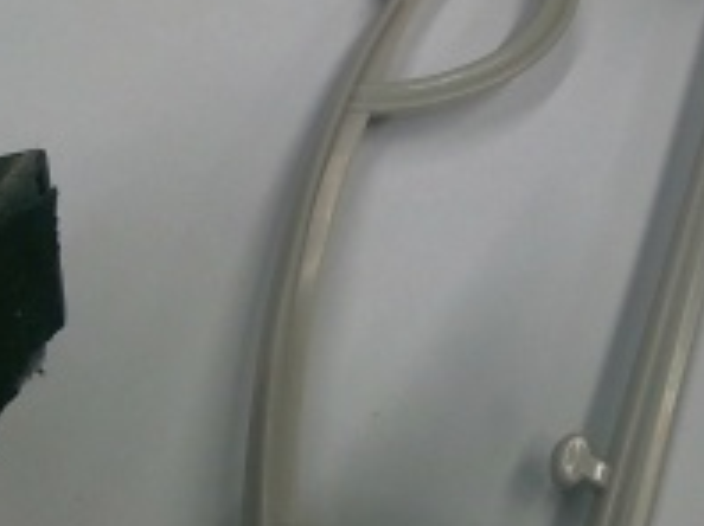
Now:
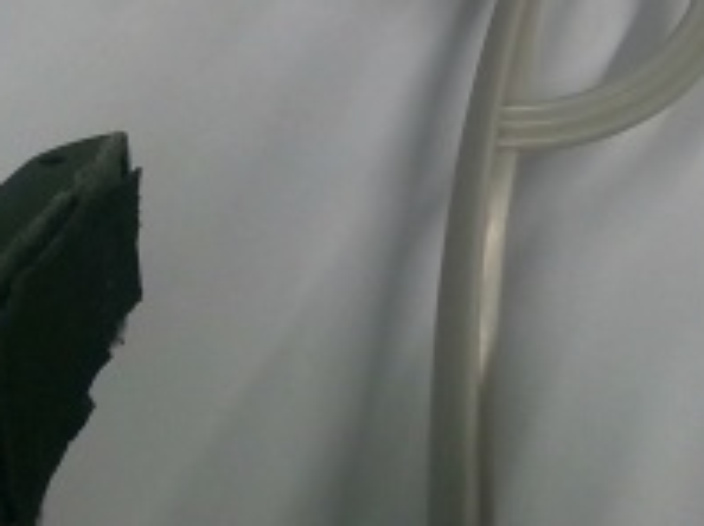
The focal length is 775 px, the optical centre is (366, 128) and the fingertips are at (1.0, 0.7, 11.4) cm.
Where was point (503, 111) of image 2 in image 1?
[354, 88]
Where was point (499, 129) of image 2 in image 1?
[349, 98]
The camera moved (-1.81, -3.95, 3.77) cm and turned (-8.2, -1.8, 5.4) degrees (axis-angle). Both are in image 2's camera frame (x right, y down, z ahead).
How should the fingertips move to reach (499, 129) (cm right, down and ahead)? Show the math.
Match in image 1: (349, 98)
Lens distortion: small
Without the rotation = (349, 98) rotated by (8.2, 1.8, -5.4) degrees = (365, -14)
Shift in y = -14 − 129 = -143 px
Pixels from centre = -14 − 128 = -142 px
Depth = (focal length × move down − pixels from centre × move ahead) / shift = (775 × (-3.95) − (-142) × 3.77) / (-143) = (-3061.25 − (-535.34)) / (-143) = -2525.91 / (-143) = 17.7 cm
Right of the camera = (x − centre x) × depth / focal length = (499 − 366) × 17.7 / 775 = 3.0 cm
Down from the camera = (y − centre y) × depth / focal length = (129 − 128) × 17.7 / 775 = 0.0 cm
From the fingertips = (right, down, depth) − fingertips = (3.0, 0.0, 17.7) − (1.0, 0.7, 11.4) = (2.0, -0.7, 6.3) cm
Between the fingers? no
